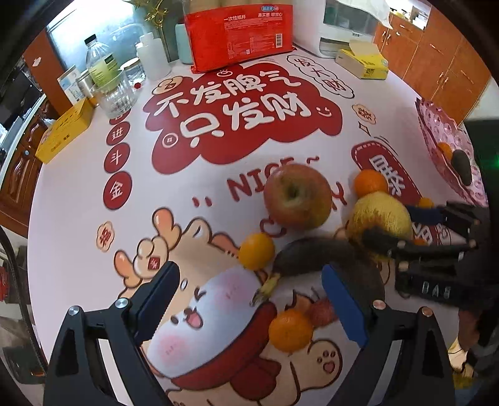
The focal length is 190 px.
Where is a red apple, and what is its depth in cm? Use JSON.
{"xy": [297, 193], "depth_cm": 15.8}
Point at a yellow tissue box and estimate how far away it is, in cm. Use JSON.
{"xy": [361, 66], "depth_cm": 31.0}
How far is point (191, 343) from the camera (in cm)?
15.5
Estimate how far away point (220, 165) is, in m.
0.234
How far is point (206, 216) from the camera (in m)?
0.208
